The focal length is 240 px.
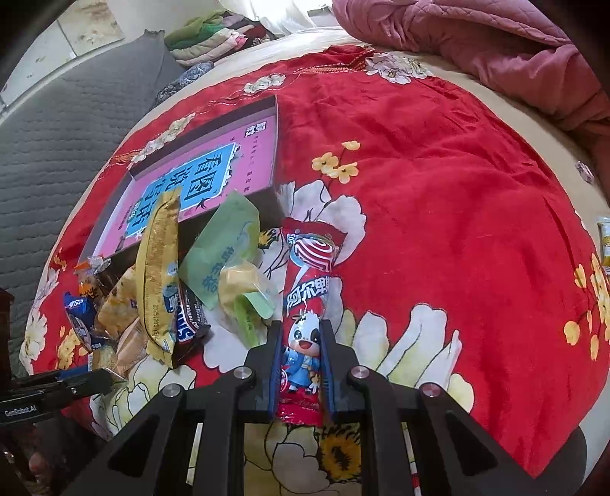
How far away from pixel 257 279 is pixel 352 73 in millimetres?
406

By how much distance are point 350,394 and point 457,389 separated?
0.065 m

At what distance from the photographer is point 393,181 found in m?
0.157

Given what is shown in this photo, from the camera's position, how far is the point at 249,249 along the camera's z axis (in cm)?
14.8

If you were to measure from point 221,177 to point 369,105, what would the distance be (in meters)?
0.200

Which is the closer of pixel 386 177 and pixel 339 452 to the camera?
pixel 339 452

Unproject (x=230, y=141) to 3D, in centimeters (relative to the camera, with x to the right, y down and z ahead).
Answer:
(-9.9, -17.1, 27.7)

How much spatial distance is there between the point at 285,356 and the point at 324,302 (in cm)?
3.3

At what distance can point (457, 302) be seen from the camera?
102 mm

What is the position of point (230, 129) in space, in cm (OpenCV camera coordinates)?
(-10.7, -20.5, 29.6)

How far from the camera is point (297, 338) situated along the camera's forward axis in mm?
104

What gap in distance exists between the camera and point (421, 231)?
126 millimetres

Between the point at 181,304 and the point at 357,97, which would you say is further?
the point at 357,97

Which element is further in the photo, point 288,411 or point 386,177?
point 386,177

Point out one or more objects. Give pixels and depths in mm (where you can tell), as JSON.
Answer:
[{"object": "pink quilt", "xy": [496, 46]}, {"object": "green packet", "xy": [225, 248], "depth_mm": 151}, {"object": "red cartoon-cow candy packet", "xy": [309, 267], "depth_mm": 122}, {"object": "small packet", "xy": [604, 244]}, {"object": "dark chocolate bar", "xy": [191, 317], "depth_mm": 140}]

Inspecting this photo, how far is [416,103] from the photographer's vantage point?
22.1cm

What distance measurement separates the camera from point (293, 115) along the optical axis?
0.851ft

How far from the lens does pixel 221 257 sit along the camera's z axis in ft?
0.498
